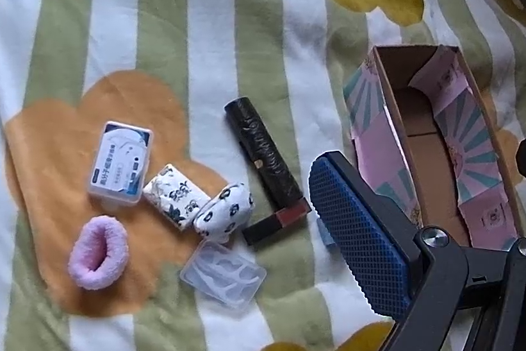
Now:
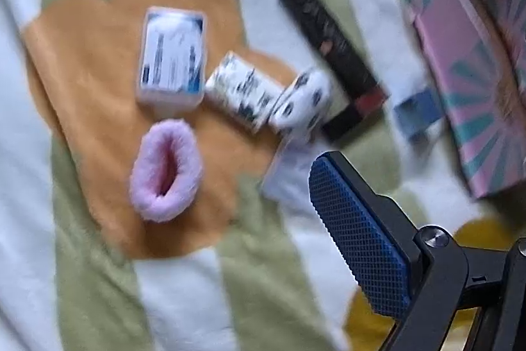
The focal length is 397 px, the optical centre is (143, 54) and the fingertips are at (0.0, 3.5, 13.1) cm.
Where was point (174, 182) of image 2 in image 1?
[102, 262]
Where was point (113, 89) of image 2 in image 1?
[70, 182]
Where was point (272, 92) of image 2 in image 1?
[199, 201]
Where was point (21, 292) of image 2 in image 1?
out of view
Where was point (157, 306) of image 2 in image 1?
out of view
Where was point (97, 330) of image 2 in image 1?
out of view
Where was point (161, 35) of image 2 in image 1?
[113, 145]
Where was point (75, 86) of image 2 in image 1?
[41, 176]
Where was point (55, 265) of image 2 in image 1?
[8, 309]
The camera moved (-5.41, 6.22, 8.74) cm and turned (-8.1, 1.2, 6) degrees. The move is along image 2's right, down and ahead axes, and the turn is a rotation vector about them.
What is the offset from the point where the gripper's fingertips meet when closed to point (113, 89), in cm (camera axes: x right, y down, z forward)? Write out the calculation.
Match in image 1: (70, 182)
Lens distortion: too large to triangulate
Depth ≈ 37.8 cm
Right of the camera = (x - centre x) × depth / focal length = (113 - 143) × 37.8 / 397 = -2.9 cm
Down from the camera = (y - centre y) × depth / focal length = (89 - 54) × 37.8 / 397 = 3.3 cm
From the fingertips = (right, down, depth) - fingertips = (-2.9, 3.3, 37.8) - (0.0, 3.5, 13.1) = (-2.9, -0.2, 24.7) cm
Between the fingers? no
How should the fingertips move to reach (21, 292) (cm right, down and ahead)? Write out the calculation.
Match in image 1: out of view, so can't triangulate
Depth ≈ 28.7 cm
Right of the camera ≈ -10.6 cm
Down from the camera ≈ 20.6 cm
From the fingertips = (right, down, depth) - fingertips = (-10.6, 20.6, 28.7) - (0.0, 3.5, 13.1) = (-10.6, 17.1, 15.6) cm
Between the fingers? no
